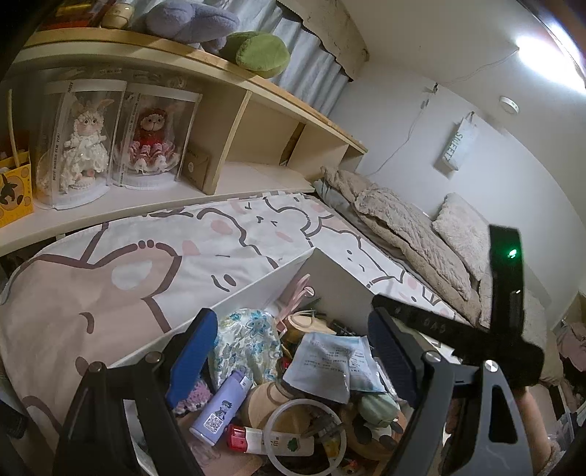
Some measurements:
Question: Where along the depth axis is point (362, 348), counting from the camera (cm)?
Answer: About 27.7 centimetres.

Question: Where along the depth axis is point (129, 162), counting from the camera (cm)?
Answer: About 33.9 centimetres.

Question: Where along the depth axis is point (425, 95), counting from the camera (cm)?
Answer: About 88.9 centimetres.

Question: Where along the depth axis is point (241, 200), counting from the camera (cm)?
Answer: About 52.9 centimetres.

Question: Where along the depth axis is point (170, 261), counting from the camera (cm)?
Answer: About 29.2 centimetres.

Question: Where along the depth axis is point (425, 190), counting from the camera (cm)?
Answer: About 108.2 centimetres.

